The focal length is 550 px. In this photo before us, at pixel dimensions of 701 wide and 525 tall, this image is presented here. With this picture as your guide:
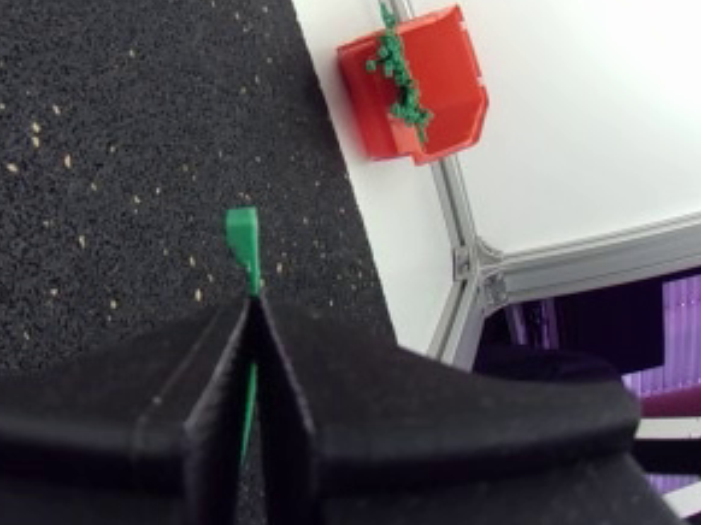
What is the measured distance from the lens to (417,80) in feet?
2.30

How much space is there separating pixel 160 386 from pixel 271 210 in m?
0.34

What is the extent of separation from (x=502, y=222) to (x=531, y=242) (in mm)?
62

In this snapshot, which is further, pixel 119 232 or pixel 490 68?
pixel 490 68

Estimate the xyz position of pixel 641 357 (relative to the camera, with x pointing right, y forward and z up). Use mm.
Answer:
(1169, 1949, -422)

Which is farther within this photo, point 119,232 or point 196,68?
point 196,68

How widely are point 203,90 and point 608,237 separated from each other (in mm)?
734

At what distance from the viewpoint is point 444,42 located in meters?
0.67

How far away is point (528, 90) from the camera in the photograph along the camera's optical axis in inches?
31.14

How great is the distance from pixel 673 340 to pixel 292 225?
2.94 m

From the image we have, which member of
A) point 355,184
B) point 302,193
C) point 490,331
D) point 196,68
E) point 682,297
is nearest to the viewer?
point 196,68

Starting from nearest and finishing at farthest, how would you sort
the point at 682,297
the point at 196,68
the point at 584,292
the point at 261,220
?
1. the point at 196,68
2. the point at 261,220
3. the point at 584,292
4. the point at 682,297

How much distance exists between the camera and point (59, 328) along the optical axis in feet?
0.71

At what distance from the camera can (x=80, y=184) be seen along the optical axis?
233 mm

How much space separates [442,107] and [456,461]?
27.98 inches

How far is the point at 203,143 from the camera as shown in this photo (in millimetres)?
324

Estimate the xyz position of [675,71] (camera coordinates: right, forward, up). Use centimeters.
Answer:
(51.7, 70.1, 25.9)

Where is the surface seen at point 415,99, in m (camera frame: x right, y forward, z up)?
(0.060, 0.462, 0.140)

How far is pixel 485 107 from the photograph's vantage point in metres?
0.68

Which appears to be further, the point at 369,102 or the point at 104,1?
the point at 369,102

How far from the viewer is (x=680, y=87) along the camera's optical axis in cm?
70.9

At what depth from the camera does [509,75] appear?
0.79 meters

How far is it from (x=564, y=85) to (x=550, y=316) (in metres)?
1.51
